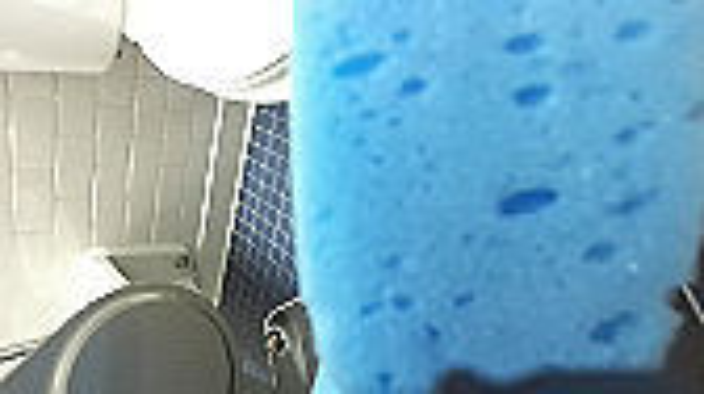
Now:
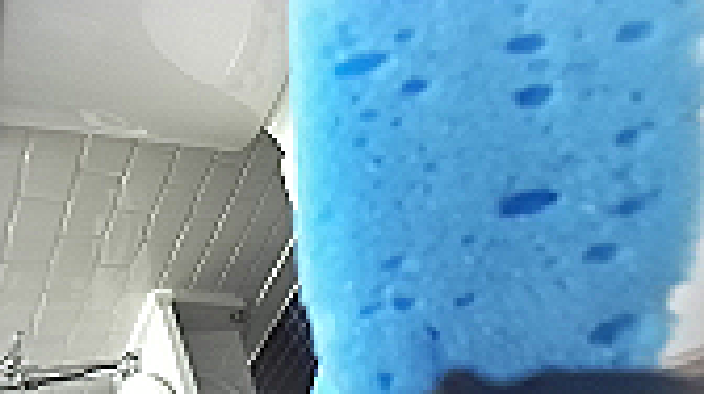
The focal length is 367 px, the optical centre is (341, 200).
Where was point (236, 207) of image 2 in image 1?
[141, 150]
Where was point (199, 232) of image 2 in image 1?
[111, 181]
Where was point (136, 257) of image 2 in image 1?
[54, 219]
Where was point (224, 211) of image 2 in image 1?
[129, 156]
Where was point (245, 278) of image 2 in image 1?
[178, 224]
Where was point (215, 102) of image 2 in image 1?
[63, 5]
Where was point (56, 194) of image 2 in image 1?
out of view
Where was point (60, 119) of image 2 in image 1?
out of view
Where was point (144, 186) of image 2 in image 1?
[35, 139]
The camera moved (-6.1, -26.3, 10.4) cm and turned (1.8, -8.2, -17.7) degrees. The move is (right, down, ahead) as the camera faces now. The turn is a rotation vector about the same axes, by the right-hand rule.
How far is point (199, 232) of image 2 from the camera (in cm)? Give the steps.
In image 1: (111, 181)
Lens distortion: small
Corrected for the turn = (111, 181) rotated by (-1.8, 8.2, 17.7) degrees = (192, 137)
Disparity in y = 137 − 232 = -95 px
Pixels from centre = 137 − 200 = -63 px
Depth = (focal length × move down − pixels from centre × move ahead) ÷ disparity = (367 × (-26.3) − (-63) × 10.4) ÷ (-95) = (-9652.1 − (-655.2)) ÷ (-95) = -8996.9 ÷ (-95) = 94.7 cm
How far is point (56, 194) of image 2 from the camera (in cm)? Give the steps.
In image 1: out of view, so can't triangulate
Depth by eye ≈ 71.5 cm
